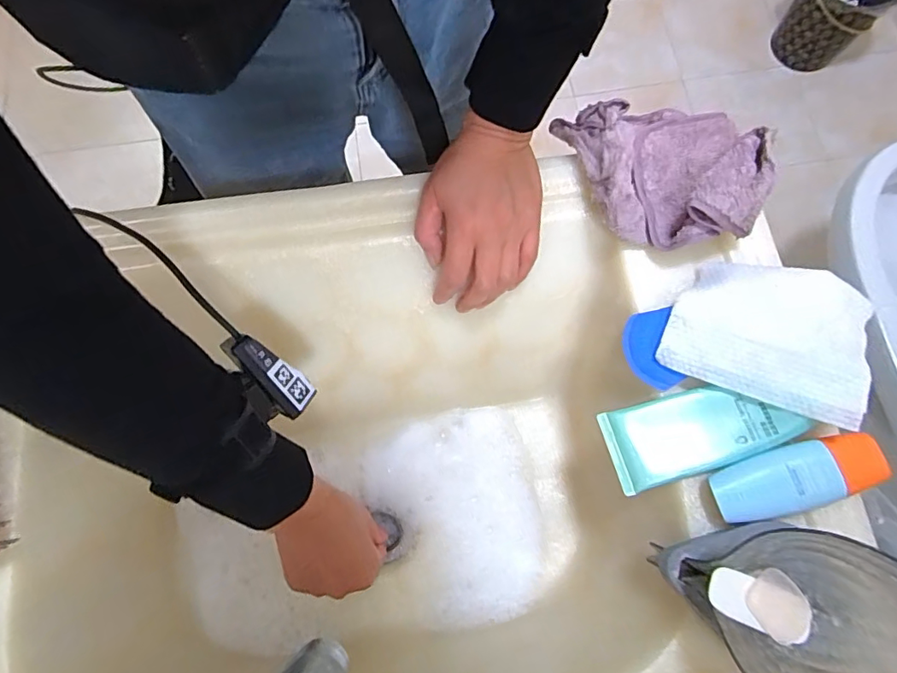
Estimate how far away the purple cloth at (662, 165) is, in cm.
39.8
